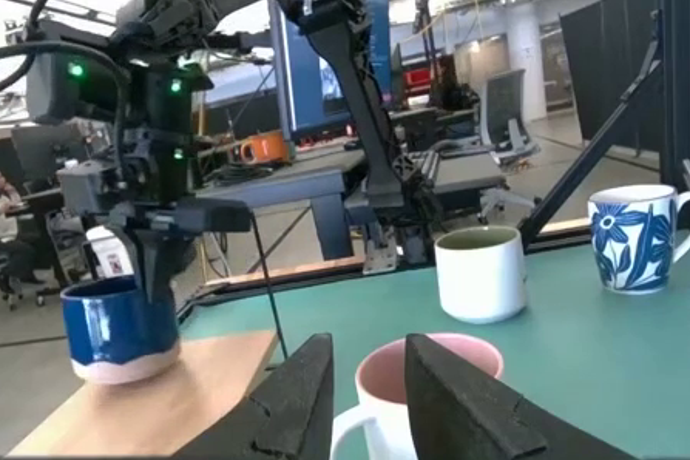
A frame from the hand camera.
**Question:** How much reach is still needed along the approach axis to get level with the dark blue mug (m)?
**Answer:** 0.339 m

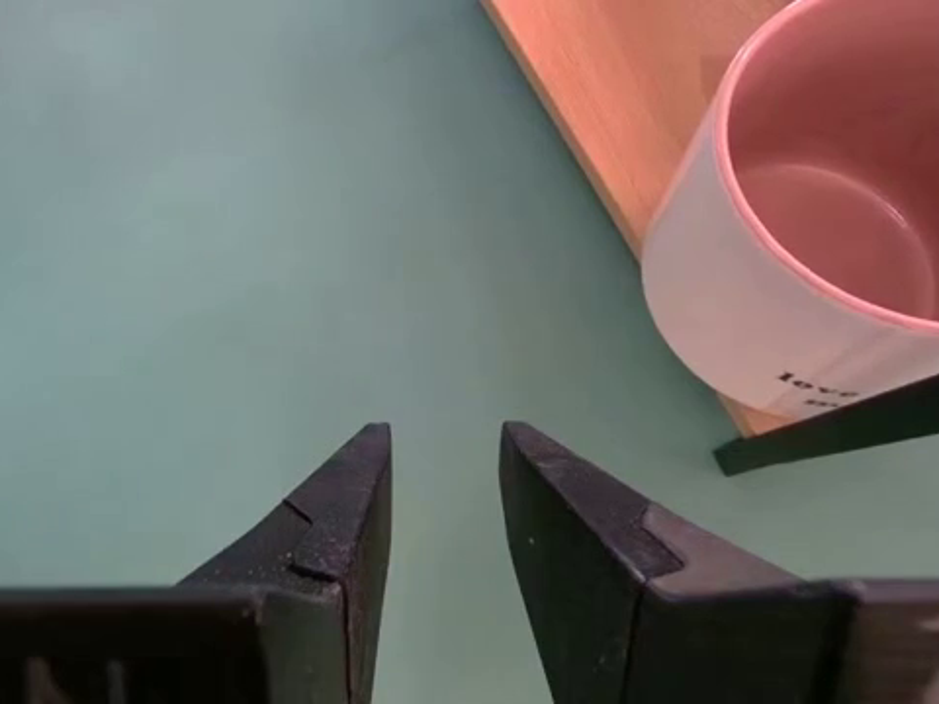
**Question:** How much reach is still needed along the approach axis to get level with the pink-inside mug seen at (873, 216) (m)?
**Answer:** 0.122 m

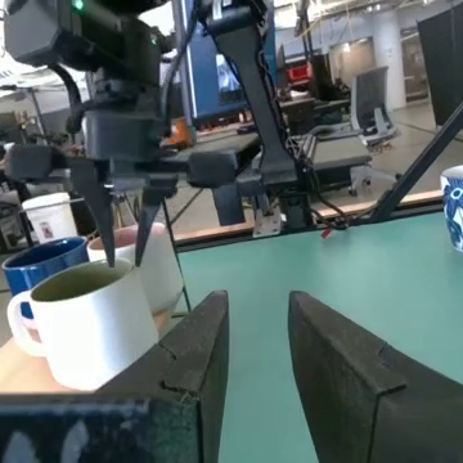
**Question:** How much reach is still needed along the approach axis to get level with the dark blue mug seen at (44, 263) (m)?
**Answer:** 0.343 m

